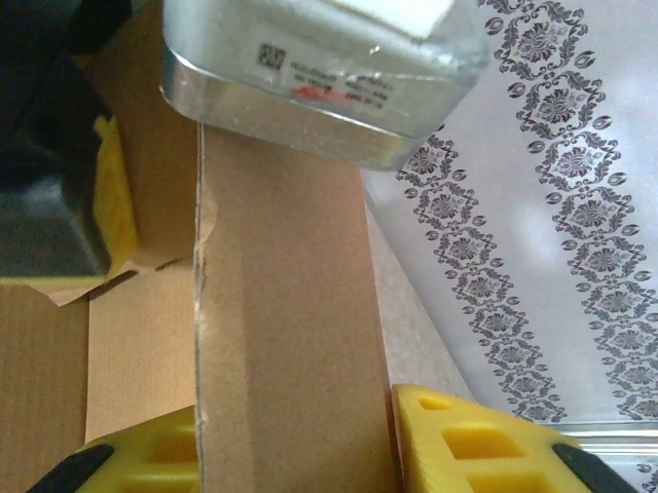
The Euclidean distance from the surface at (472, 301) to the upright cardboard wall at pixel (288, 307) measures 49 cm.
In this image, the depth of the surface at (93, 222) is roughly 8 cm.
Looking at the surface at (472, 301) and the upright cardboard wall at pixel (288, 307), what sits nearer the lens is the upright cardboard wall at pixel (288, 307).
